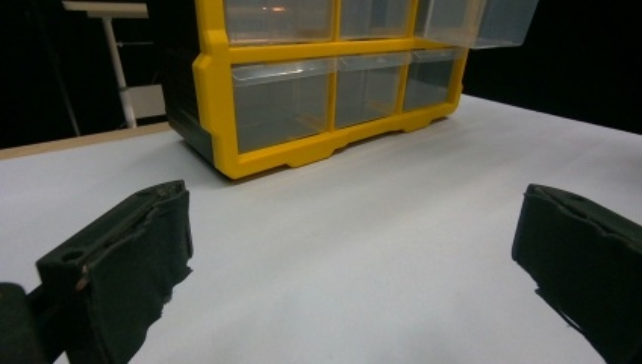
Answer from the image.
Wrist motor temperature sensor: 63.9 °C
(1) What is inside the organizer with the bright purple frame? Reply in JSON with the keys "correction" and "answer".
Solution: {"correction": "The organizer's frame is yellow, not purple.", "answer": "It holds clear plastic drawers."}
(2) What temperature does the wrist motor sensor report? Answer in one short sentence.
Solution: The wrist motor sensor reports 63.9 °C.
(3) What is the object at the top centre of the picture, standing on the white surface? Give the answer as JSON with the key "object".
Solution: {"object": "small-parts drawer organizer"}
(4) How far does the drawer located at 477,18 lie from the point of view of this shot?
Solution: about 35.6 cm
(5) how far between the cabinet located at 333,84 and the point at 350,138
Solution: about 6.9 cm
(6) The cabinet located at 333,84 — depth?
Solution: about 34.6 cm
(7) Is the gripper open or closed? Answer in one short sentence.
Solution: The gripper is open.
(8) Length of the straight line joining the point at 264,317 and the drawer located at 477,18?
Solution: about 36.8 cm
